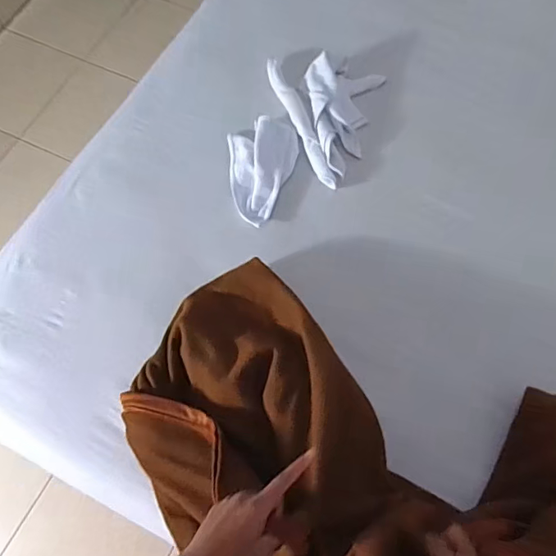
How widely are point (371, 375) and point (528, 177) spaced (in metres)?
0.68

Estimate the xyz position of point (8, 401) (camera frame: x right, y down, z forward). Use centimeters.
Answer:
(-47.8, 22.9, 88.6)

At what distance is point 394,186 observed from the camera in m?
1.00

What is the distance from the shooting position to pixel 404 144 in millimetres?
1041

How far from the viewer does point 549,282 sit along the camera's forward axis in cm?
116.0

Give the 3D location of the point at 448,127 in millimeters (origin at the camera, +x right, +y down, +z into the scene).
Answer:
(391, -329, 1095)

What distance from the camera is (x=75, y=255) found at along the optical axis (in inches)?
36.62

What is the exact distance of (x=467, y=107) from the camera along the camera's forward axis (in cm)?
111.3

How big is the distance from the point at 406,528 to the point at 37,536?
48.99 inches

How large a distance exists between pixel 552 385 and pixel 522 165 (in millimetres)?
557

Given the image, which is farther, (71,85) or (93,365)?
(71,85)

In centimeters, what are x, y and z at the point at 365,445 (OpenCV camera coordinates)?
(12.2, 23.1, 62.3)

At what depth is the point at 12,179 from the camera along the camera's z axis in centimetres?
194.7

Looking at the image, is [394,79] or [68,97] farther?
[68,97]

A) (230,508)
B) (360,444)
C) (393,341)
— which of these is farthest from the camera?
(393,341)

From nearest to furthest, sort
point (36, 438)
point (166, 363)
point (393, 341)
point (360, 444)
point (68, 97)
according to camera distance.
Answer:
1. point (360, 444)
2. point (166, 363)
3. point (36, 438)
4. point (393, 341)
5. point (68, 97)

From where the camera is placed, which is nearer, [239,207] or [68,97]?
[239,207]

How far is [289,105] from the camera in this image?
3.417ft

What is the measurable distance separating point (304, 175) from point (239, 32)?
1.740 feet

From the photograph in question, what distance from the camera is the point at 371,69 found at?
43.64 inches

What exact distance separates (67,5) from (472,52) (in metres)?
1.67

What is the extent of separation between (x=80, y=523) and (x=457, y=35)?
1.65 meters

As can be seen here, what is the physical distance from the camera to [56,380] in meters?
0.88
